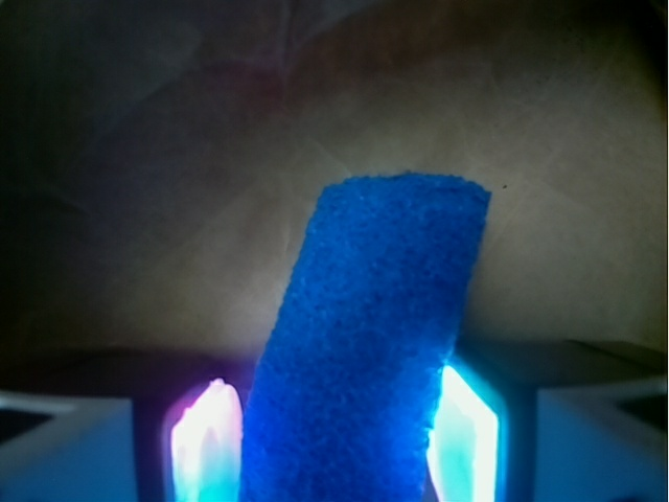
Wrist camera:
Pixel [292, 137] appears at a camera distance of 8 centimeters.
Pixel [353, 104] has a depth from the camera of 8 centimeters.
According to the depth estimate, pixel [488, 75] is 7 centimeters from the camera.
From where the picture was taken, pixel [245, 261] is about 7 centimeters away.
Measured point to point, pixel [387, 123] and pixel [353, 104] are 1 centimeter apart.
